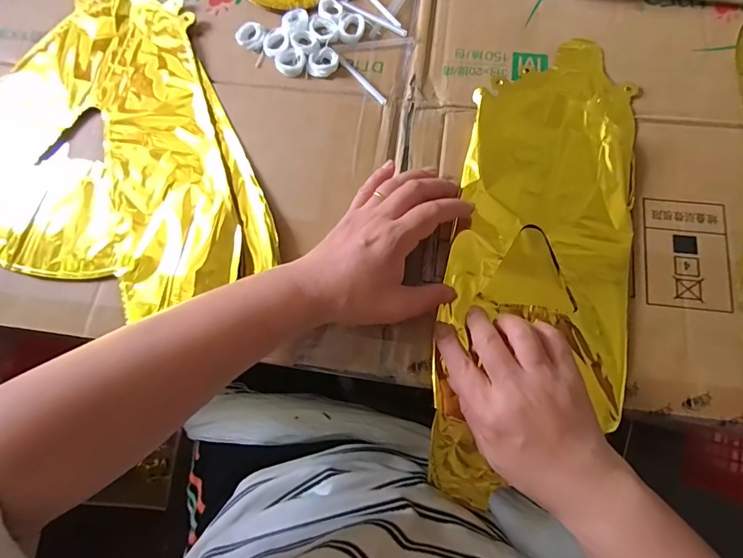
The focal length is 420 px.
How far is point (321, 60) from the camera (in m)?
0.403
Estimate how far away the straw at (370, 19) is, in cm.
42.2
